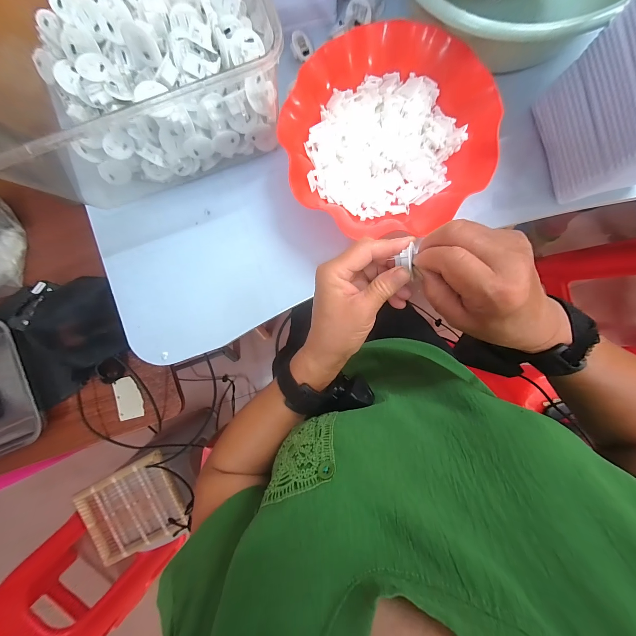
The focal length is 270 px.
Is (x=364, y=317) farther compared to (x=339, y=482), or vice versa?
(x=364, y=317)

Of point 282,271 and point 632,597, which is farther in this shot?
point 282,271

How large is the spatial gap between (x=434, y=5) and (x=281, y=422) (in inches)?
17.12

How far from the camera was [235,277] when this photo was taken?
0.36 metres

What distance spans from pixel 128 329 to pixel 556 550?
1.498 feet

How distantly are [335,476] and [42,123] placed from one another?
591 millimetres

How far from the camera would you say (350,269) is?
0.742 ft

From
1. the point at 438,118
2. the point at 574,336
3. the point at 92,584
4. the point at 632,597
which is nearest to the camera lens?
the point at 632,597

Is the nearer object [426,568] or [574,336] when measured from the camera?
[426,568]

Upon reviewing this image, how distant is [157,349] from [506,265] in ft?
1.27

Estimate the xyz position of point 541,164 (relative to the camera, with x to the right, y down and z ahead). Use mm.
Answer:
(273, -188, 327)

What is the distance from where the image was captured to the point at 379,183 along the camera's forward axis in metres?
0.34

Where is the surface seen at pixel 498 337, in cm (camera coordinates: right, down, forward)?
(13.3, 1.4, 19.7)

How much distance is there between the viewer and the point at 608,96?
0.25 metres

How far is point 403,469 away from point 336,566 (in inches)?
3.01

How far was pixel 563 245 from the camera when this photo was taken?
3.382 feet

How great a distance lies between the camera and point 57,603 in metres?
0.94

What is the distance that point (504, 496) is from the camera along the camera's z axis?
0.585 feet

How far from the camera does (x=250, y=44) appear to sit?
0.820 feet

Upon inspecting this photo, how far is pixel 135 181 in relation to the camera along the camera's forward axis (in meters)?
0.35

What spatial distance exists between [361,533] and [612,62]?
17.40 inches

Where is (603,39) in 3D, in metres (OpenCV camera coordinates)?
(0.258, -0.252, 0.243)

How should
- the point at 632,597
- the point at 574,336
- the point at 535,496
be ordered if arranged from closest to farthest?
the point at 632,597 → the point at 535,496 → the point at 574,336
